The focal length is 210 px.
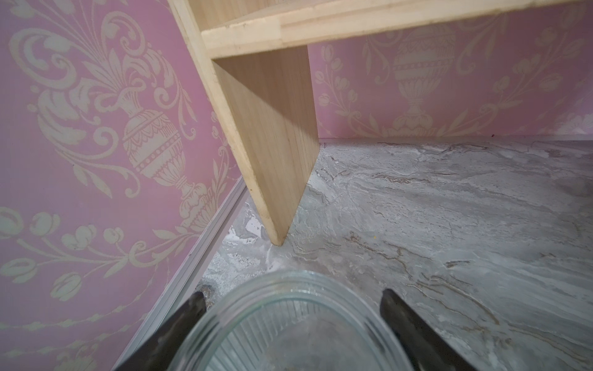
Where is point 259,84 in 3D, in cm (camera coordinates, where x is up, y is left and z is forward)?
(8.1, 3.1, 18.5)

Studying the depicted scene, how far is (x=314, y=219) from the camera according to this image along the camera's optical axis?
281 mm

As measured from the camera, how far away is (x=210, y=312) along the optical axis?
87mm

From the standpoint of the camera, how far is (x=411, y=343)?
2.85 inches

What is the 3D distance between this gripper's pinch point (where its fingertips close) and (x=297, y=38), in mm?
121

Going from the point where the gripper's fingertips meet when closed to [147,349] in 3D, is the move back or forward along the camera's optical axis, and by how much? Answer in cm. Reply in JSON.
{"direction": "back", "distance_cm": 3.2}

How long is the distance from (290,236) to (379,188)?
0.466 feet

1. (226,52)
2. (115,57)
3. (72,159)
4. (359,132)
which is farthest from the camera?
(359,132)

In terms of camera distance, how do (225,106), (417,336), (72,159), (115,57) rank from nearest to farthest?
(417,336), (225,106), (72,159), (115,57)

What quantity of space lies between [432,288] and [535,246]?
0.368 feet

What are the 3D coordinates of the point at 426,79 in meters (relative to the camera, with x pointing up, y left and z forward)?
(0.153, -0.212, 0.332)

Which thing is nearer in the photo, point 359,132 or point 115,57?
point 115,57

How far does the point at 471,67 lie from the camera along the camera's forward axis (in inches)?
12.03

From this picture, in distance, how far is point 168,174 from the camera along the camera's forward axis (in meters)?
0.298

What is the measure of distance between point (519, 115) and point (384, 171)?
228 millimetres

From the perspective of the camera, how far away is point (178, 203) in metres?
0.317

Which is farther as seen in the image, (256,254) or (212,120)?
(212,120)

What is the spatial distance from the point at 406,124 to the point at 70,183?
0.473m

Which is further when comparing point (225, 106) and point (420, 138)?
point (420, 138)

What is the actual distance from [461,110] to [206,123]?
430 mm

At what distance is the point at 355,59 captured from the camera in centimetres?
34.5

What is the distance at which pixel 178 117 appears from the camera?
0.309 meters

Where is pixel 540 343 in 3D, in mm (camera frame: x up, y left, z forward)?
(-113, -186, 157)

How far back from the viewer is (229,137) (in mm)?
169

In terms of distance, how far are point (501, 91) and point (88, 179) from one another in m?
0.549

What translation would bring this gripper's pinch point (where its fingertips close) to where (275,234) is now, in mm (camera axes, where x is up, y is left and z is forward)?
(-8, 22, 152)

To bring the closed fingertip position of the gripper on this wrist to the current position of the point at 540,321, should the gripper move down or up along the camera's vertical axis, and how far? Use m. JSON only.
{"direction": "down", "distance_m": 0.053}
